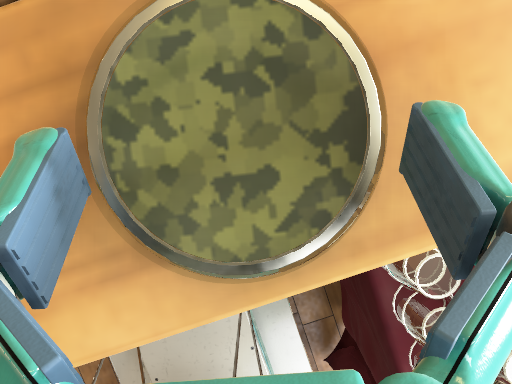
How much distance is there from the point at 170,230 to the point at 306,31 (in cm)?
7.1

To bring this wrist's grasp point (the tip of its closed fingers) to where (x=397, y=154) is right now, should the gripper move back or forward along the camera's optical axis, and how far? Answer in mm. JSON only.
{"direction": "forward", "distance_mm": 32}

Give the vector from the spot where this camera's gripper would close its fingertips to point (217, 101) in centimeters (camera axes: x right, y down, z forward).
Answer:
(-0.7, -1.3, -0.2)

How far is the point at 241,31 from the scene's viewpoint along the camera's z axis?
132 mm

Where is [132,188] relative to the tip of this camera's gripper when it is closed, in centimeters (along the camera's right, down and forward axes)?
(-3.3, 1.2, 0.1)

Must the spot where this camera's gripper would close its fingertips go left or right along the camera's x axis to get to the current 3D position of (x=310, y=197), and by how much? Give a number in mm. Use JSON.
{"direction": "right", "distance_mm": 21}

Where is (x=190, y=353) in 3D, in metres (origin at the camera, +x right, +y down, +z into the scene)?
(-0.165, 0.408, 1.148)

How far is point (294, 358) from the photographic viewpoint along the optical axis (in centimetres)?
122.1

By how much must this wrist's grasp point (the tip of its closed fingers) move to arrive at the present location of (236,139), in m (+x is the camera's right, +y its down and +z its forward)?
(-0.002, -0.002, 0.000)

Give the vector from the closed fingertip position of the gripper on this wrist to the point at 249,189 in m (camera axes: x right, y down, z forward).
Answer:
(0.002, 0.013, 0.002)

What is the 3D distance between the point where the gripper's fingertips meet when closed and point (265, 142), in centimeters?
0.7

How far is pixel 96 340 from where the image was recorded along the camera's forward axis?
175 millimetres

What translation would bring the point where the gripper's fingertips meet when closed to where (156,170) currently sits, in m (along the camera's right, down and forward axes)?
(-0.026, 0.007, 0.001)

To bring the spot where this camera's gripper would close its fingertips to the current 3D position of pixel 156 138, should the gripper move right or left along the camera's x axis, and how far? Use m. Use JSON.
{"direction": "left", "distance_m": 0.025}

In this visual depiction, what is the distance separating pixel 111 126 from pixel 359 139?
7.4 cm

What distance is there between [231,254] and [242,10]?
0.237ft

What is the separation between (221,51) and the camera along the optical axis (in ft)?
0.434

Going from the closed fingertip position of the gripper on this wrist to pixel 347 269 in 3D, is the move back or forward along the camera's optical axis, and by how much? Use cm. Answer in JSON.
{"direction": "forward", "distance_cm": 3.7}

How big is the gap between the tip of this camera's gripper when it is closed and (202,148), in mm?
12

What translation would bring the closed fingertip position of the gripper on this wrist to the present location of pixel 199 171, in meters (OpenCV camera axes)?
(-0.013, 0.007, 0.001)
